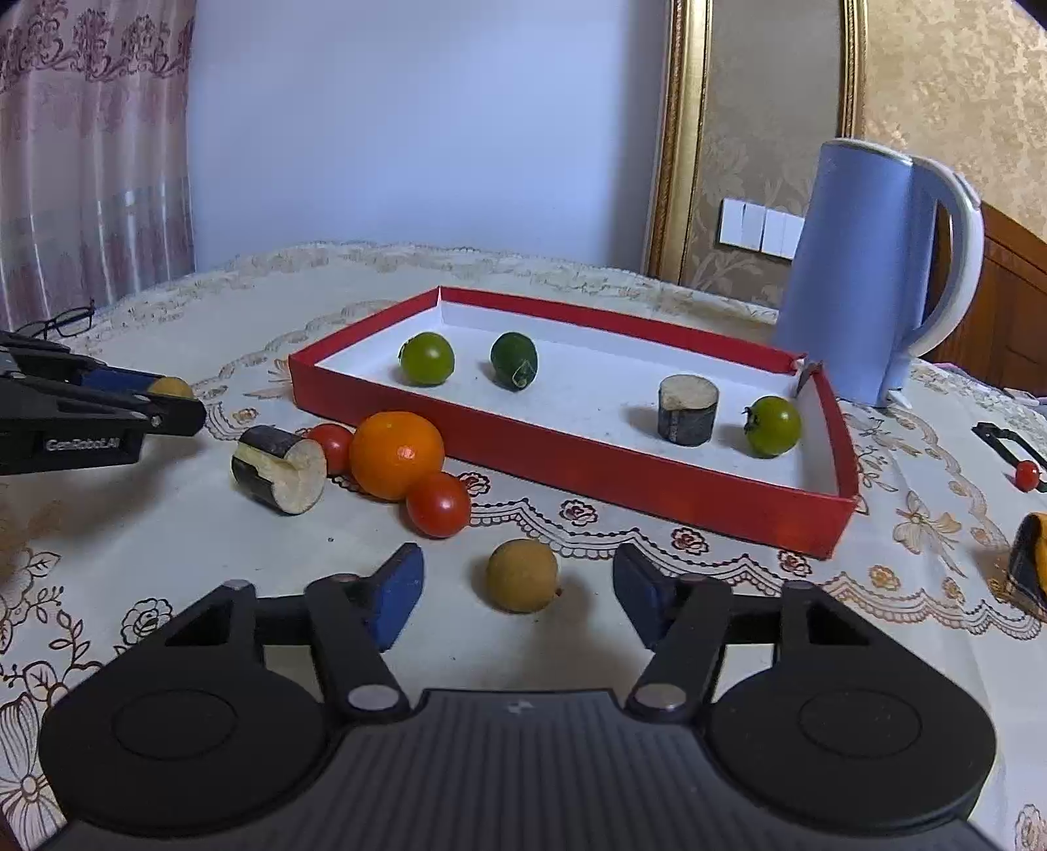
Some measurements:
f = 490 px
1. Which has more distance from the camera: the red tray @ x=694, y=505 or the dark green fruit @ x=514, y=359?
dark green fruit
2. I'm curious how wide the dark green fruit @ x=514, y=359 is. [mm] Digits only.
33
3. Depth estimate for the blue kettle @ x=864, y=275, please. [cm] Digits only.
31.8
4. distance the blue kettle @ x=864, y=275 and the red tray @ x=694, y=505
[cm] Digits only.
29.0
